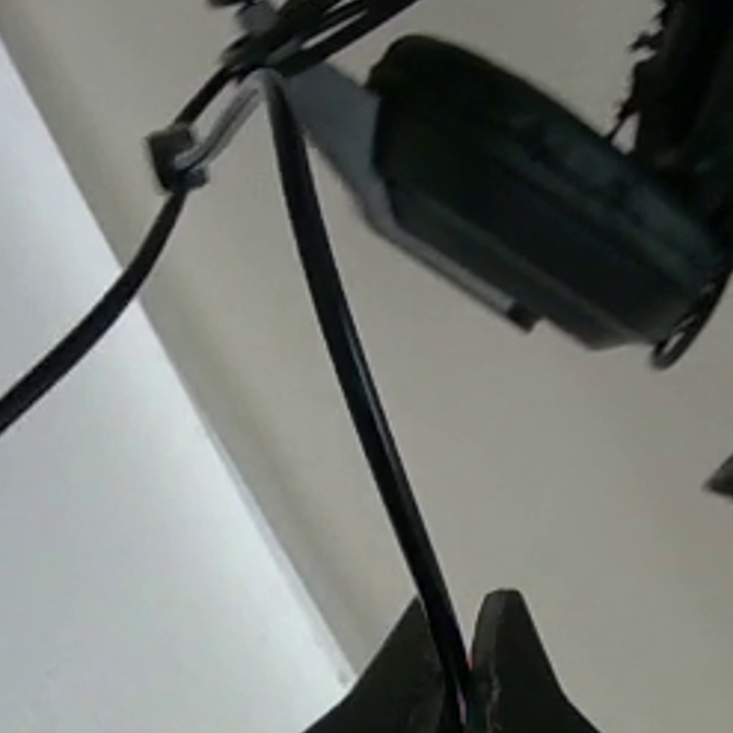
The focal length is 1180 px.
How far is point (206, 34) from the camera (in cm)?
55.8
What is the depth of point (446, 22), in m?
0.492
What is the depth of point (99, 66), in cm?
59.8
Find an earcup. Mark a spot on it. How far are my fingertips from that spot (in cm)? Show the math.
Where the fingertips would meet: pixel (472, 617), depth: about 14.9 cm
Earcup: pixel (503, 182), depth: about 23.4 cm
Forward = object depth - fingertip depth = 23.4 - 14.9 = 8.5 cm
Right of the fingertips: about 0.3 cm
Down from the fingertips: about -7.6 cm
Distance = sqrt(forward^2 + right^2 + down^2) = sqrt(8.5^2 + 0.3^2 + (-7.6)^2) = 11.4 cm
